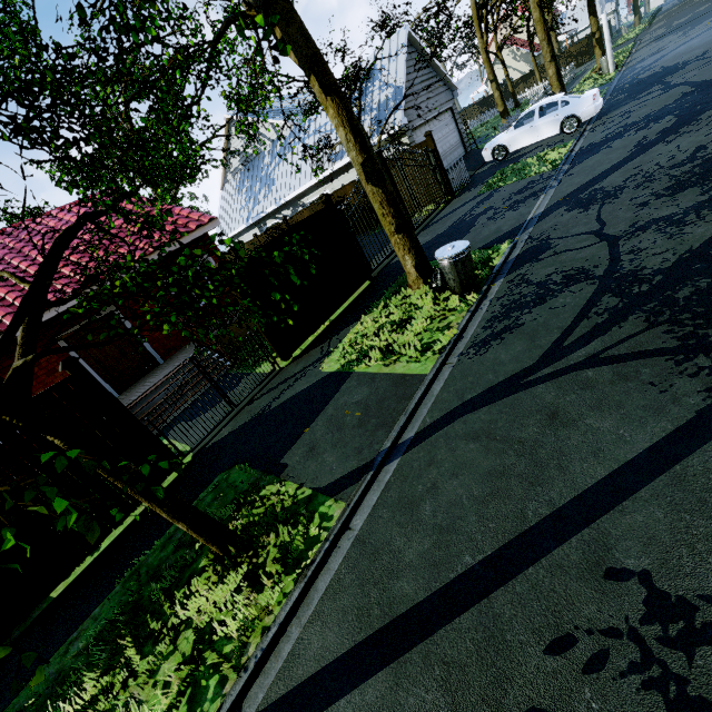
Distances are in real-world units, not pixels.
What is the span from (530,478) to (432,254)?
7.76 meters

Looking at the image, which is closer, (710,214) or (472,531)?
(472,531)

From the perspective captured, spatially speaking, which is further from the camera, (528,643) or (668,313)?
(668,313)

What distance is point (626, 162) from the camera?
856 centimetres

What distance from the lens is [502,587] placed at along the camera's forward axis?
2.68 metres

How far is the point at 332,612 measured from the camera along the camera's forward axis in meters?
3.19

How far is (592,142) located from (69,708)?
16.8m

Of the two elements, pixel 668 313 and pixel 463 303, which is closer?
pixel 668 313

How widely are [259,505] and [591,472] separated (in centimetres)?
386

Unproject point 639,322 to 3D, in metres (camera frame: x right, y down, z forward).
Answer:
(3.32, -0.40, 4.18)

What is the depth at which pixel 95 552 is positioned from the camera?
19.0 ft

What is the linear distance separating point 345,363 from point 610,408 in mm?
4249

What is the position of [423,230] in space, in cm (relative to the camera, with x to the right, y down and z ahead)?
(239, -444, 1262)

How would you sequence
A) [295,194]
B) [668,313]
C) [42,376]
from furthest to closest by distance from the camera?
[295,194], [42,376], [668,313]

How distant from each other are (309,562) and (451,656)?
165cm

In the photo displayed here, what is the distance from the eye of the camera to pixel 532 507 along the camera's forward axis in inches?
120

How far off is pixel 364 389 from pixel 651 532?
3961 mm

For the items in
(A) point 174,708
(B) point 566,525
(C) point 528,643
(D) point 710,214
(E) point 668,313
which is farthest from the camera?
(D) point 710,214

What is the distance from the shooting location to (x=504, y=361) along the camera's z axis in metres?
4.82

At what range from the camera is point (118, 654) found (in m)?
3.86

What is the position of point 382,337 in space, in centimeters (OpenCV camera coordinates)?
(52, -36, 705)

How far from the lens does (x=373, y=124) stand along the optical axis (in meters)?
14.9

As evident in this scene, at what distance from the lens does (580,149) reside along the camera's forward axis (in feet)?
38.4
